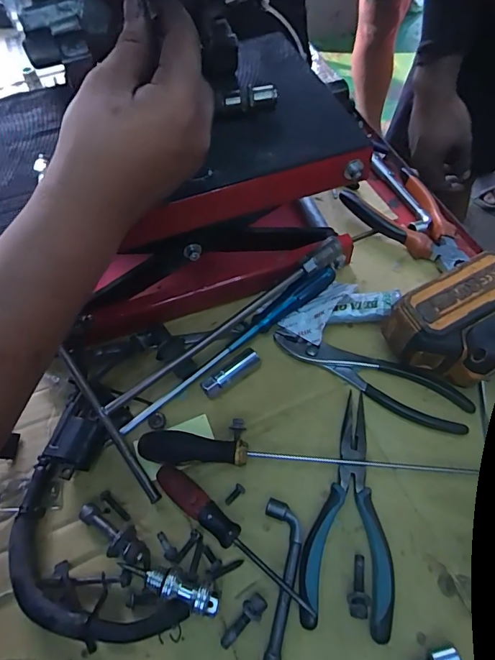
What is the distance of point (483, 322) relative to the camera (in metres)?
0.358

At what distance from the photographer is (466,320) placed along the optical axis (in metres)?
0.358

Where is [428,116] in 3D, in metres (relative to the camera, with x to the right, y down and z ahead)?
(0.244, -0.288, 0.583)

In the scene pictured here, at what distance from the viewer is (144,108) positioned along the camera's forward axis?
0.246 m

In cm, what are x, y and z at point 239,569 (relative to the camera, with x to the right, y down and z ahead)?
(-0.6, 20.1, 36.3)

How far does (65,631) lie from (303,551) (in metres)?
0.185

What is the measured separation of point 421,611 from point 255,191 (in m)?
0.360

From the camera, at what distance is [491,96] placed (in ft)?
2.308

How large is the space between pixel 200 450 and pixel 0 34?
91.6cm

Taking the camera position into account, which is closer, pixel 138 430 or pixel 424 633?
pixel 424 633

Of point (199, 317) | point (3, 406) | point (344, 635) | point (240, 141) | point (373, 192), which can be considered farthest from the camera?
point (373, 192)

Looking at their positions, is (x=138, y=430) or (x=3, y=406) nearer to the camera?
(x=3, y=406)

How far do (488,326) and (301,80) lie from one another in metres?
0.296

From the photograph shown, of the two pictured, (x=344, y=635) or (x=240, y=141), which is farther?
(x=240, y=141)

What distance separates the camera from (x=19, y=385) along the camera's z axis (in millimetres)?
267

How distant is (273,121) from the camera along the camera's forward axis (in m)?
0.389

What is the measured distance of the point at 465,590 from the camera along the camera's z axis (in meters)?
0.341

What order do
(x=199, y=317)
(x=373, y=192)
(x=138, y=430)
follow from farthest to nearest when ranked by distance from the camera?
(x=373, y=192) → (x=199, y=317) → (x=138, y=430)

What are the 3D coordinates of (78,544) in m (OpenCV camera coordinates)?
(-0.145, 0.183, 0.368)

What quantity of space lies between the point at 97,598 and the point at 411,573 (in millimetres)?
254

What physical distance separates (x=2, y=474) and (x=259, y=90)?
41.6cm

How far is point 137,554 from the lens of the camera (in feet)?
1.129

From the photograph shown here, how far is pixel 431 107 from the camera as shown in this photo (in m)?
0.573
